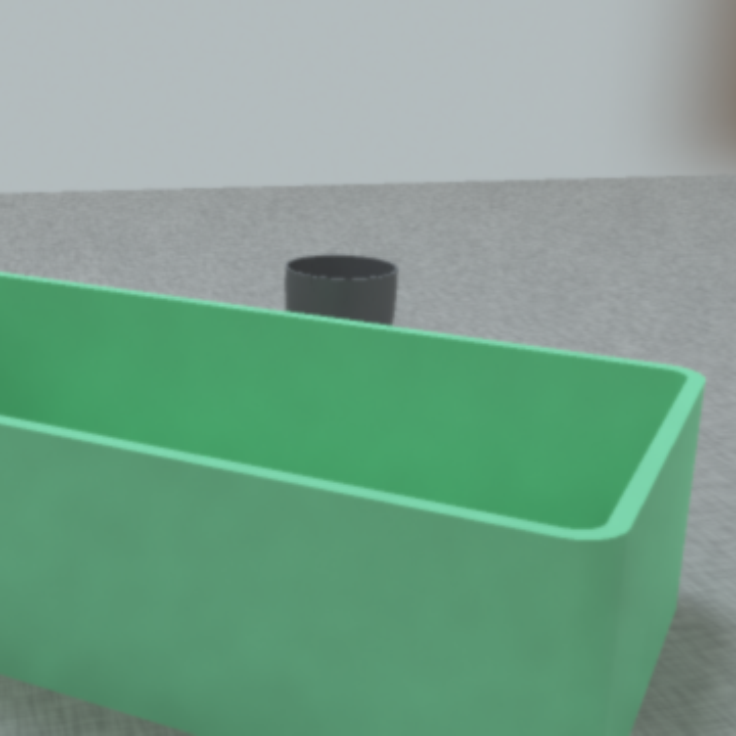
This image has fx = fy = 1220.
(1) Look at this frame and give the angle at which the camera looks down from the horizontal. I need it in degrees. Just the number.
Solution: 17
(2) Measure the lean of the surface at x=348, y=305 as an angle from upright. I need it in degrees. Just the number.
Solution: 2
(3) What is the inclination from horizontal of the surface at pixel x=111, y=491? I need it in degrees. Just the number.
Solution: 90
